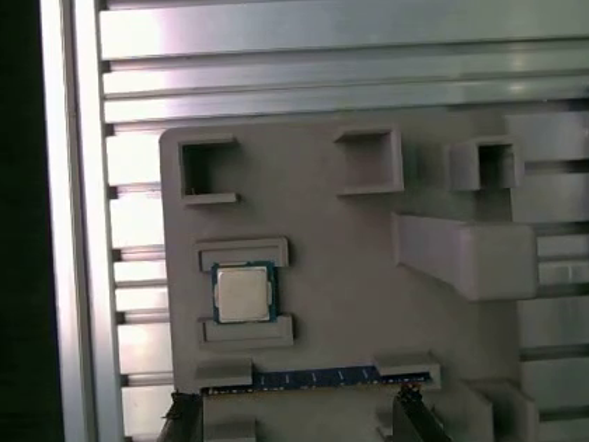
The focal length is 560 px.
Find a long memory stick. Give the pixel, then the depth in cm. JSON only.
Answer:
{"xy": [321, 378], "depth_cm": 33.9}

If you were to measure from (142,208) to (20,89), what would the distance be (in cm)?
98.3

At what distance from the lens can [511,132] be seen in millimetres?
359

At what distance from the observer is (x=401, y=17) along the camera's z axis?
35.2 cm

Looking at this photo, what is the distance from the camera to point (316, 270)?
1.145ft

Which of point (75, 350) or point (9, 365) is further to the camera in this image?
point (9, 365)

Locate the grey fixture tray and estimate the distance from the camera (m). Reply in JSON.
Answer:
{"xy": [335, 230], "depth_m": 0.349}

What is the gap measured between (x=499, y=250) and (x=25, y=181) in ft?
3.797

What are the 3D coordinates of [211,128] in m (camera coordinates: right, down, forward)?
(-0.052, -0.058, 0.340)

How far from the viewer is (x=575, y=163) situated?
0.366 meters

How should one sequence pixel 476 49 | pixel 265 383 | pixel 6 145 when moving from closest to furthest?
1. pixel 265 383
2. pixel 476 49
3. pixel 6 145

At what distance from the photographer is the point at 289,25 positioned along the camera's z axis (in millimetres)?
347

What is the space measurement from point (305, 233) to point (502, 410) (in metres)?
0.158

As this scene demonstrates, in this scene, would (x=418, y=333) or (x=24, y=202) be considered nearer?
(x=418, y=333)

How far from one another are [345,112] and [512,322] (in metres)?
0.170

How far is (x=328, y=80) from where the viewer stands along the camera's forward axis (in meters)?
0.351

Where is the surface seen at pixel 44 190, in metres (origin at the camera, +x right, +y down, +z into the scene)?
(-0.539, -0.066, 1.164)

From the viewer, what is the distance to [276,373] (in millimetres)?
347

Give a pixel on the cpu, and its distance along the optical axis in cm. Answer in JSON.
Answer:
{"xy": [241, 292], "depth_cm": 33.3}

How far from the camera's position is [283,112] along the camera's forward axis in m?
0.350
